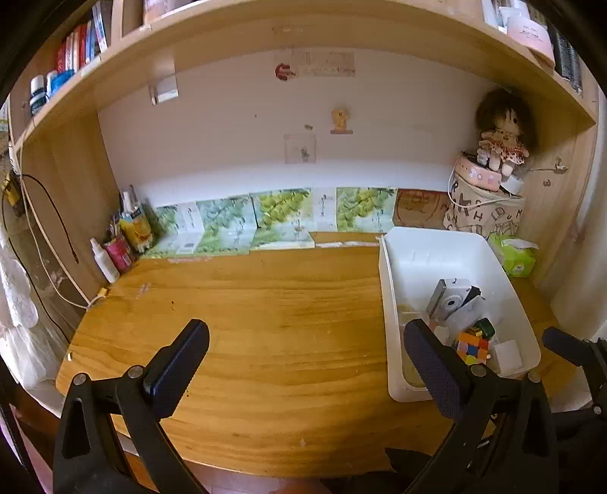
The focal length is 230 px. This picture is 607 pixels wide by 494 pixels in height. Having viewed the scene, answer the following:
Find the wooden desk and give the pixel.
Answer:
(266,322)

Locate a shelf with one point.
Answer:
(303, 41)

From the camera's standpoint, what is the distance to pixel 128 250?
0.511 meters

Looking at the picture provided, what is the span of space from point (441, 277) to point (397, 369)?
276 mm

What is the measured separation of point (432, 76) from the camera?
1.148 feet

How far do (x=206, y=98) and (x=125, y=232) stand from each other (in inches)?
16.10

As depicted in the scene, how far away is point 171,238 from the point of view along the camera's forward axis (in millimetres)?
611

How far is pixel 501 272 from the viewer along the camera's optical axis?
1.041ft

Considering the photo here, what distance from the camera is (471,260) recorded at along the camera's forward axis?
42.8 cm

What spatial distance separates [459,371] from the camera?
0.063 metres

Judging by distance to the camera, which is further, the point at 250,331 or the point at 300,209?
the point at 300,209

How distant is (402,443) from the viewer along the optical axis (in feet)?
0.688

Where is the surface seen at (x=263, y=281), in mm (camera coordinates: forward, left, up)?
(459, 81, -55)

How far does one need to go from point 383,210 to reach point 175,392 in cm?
59.3

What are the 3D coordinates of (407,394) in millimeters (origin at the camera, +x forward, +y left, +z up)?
(219, -121, -164)

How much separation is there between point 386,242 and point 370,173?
18.1cm

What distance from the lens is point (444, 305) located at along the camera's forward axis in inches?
12.54

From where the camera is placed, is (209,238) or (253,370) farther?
(209,238)

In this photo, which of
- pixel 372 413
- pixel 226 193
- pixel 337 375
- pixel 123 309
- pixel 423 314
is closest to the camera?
pixel 372 413
